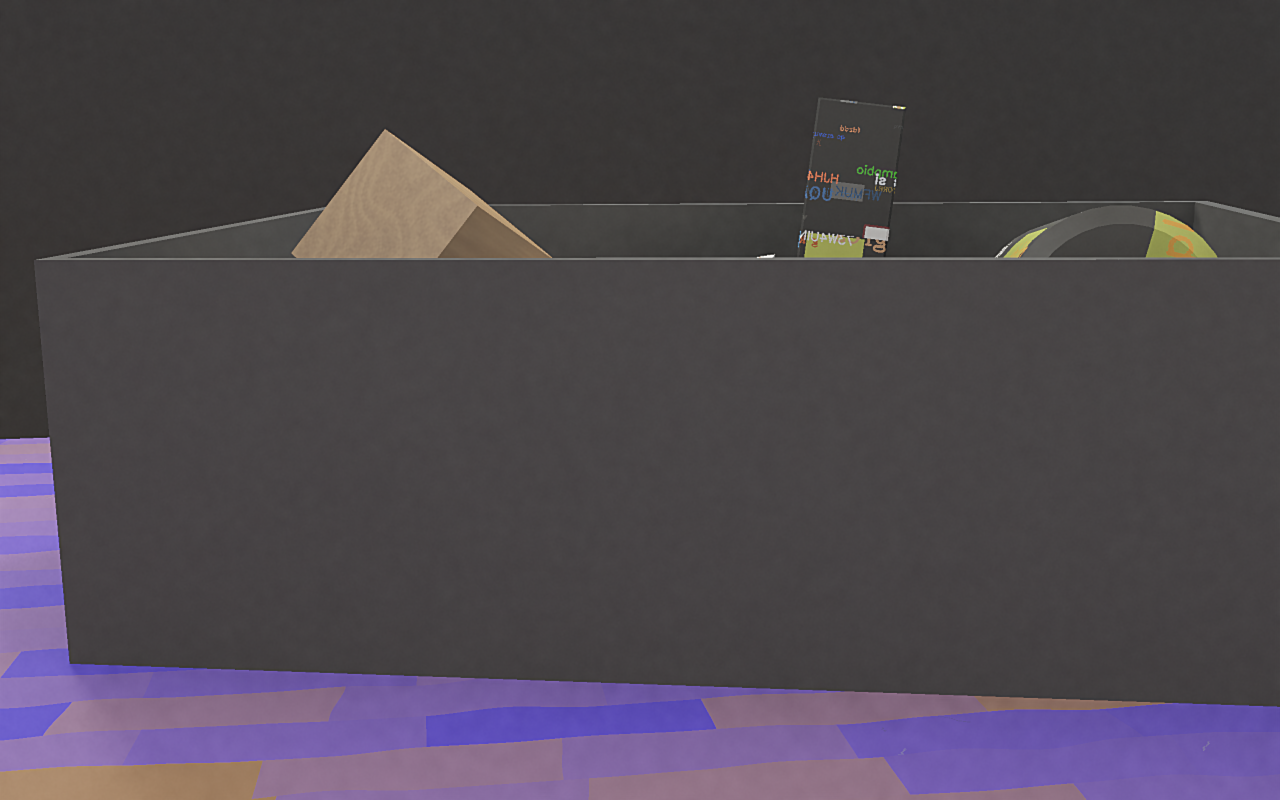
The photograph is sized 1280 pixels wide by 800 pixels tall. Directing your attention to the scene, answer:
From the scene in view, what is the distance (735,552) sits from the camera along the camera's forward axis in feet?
1.347

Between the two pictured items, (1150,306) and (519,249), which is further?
(519,249)

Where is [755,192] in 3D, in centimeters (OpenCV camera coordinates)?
(8.8, -15.7, 112.9)

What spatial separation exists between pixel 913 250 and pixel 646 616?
0.279 meters

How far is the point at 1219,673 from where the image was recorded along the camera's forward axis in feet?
1.312

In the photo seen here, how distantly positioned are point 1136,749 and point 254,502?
0.812ft

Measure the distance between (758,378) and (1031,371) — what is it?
72mm

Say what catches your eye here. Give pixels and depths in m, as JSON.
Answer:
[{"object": "box", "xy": [851, 180], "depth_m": 0.528}]

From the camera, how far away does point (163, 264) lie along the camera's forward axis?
416 millimetres

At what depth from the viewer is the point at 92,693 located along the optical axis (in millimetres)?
419

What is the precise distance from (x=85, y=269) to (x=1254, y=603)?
0.333 meters

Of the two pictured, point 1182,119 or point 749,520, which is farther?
point 1182,119

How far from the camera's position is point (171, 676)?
431mm

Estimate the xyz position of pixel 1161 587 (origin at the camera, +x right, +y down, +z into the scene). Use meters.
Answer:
(0.139, 0.050, 0.397)

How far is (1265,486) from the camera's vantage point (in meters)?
0.389

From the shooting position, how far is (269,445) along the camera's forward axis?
422 millimetres

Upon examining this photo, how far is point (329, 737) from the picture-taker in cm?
38.7
